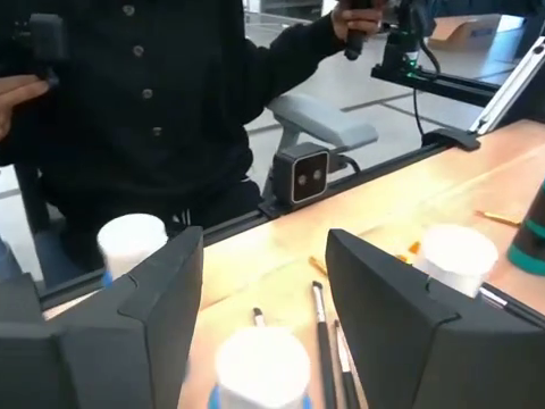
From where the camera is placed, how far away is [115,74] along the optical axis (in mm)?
509

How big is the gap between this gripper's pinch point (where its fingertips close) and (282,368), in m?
0.041

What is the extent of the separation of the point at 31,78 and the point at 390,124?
8.718 feet

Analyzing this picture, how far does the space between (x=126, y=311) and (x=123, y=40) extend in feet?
1.759

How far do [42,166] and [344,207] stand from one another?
517 mm

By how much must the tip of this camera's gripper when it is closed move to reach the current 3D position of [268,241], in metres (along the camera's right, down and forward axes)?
(-0.004, 0.012, 0.198)

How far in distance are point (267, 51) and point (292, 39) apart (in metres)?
0.056

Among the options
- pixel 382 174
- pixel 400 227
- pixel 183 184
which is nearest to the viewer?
pixel 400 227

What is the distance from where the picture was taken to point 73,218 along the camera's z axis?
0.660 m

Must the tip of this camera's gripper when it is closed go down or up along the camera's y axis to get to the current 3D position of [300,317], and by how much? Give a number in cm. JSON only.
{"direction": "down", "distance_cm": 5.5}

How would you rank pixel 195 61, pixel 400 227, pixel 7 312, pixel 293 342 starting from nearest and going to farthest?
pixel 293 342
pixel 7 312
pixel 400 227
pixel 195 61

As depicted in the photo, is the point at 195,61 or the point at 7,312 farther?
the point at 195,61

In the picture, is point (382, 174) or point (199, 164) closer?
point (382, 174)

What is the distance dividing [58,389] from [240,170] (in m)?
0.713

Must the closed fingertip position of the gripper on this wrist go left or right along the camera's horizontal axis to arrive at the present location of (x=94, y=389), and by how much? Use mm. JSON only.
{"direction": "left", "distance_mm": 20}

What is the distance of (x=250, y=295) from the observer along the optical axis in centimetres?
25.6

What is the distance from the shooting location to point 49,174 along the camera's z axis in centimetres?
59.6

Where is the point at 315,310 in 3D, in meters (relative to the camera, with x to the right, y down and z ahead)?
(0.028, 0.071, 0.249)

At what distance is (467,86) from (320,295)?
1.799ft

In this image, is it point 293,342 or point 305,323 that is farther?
point 305,323

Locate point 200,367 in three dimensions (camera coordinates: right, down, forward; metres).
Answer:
(-0.042, 0.094, 0.208)

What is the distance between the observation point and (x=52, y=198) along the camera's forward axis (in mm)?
645

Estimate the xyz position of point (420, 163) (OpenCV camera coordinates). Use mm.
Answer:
(168, -47, 439)

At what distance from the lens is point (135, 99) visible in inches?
21.10

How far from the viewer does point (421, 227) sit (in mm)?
333

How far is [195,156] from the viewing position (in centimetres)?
64.8

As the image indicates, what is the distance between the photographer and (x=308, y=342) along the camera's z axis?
226 mm
